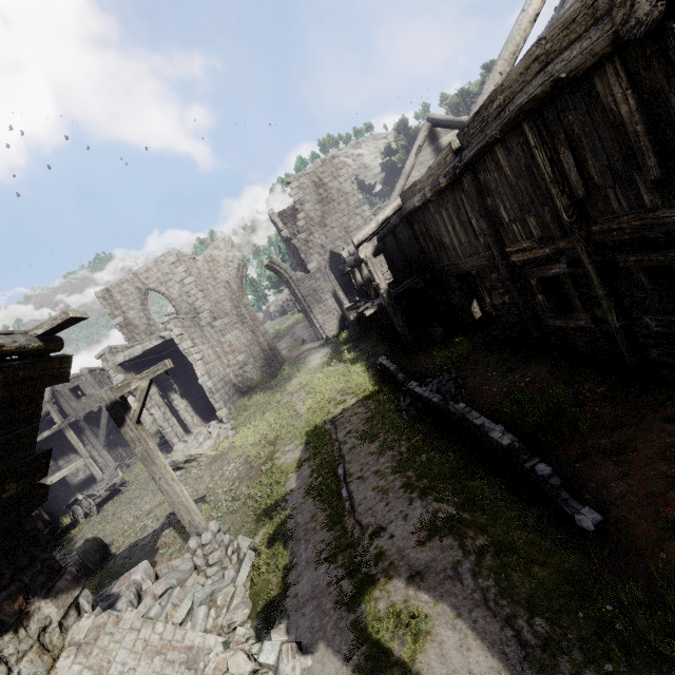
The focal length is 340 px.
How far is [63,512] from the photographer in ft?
77.5

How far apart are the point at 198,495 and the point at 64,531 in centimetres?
1203

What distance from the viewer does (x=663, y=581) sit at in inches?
142

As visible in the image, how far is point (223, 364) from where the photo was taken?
74.6ft

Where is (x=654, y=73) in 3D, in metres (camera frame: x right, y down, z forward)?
(3.75, -3.12, 3.99)

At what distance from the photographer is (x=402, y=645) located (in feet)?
13.9

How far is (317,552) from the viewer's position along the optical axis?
6426mm

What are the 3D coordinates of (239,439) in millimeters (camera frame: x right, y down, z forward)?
(-3957, 4128, 13688)

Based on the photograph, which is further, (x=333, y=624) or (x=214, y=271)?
(x=214, y=271)

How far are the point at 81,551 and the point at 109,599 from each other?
6.08m

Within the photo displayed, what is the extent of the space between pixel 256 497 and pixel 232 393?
1209 cm

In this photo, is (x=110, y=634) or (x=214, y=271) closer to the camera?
(x=110, y=634)

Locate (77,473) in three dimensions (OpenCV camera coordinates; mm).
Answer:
(-18548, 9669, 24078)

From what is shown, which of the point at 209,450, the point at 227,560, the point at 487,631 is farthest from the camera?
the point at 209,450

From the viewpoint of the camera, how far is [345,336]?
70.5 ft

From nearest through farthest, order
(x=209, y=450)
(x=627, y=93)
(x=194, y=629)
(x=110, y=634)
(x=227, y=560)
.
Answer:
(x=627, y=93)
(x=110, y=634)
(x=194, y=629)
(x=227, y=560)
(x=209, y=450)

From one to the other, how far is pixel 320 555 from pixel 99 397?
5.28 meters

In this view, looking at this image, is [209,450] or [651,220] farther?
[209,450]

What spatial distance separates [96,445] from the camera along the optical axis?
24.5 meters

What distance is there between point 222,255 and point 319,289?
23.2ft

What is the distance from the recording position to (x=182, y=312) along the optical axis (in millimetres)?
22859

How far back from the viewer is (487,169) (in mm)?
7520

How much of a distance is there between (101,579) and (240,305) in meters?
16.3
